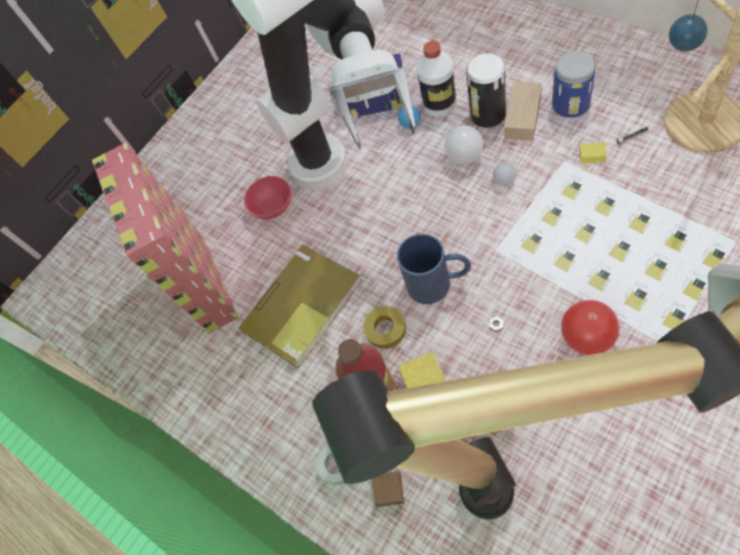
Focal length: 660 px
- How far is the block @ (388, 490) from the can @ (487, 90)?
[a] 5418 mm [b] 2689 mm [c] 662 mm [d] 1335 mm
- c
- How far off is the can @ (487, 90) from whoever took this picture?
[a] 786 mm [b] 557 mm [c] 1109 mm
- c
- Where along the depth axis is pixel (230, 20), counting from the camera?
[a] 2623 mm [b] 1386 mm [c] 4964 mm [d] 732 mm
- b
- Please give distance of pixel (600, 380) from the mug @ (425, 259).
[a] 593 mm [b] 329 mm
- a
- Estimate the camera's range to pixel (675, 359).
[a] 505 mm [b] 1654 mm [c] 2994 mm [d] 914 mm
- a
